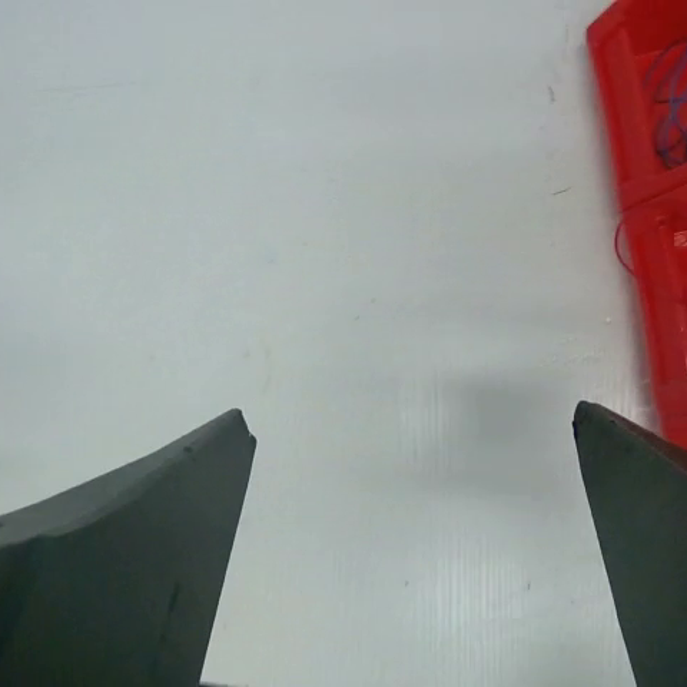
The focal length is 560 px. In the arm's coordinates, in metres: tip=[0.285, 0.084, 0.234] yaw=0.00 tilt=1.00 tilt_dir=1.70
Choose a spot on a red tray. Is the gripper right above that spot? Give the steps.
Red tray: pixel (637, 29)
Spot straight below the gripper: (482, 413)
Error right in the picture ≈ 0.099 m
Error up in the picture ≈ 0.227 m
Picture right, in the arm's axes = (cos(yaw), sin(yaw)) = (cos(0.00), sin(0.00)) = (1.000, 0.000)
Picture up, in the arm's axes = (-sin(yaw), cos(yaw)) = (0.000, 1.000)
Move = error right × picture right + error up × picture up = 0.099 × (1.000, 0.000) + 0.227 × (0.000, 1.000) = (0.099, 0.227) m
New position = tip + move = (0.285, 0.084) + (0.099, 0.227) = (0.384, 0.311) m
Length of the move = √(0.099² + 0.227²) = 0.248 m
Lined up (within 0.02 m)? 0.248 ≥ 0.02, so no
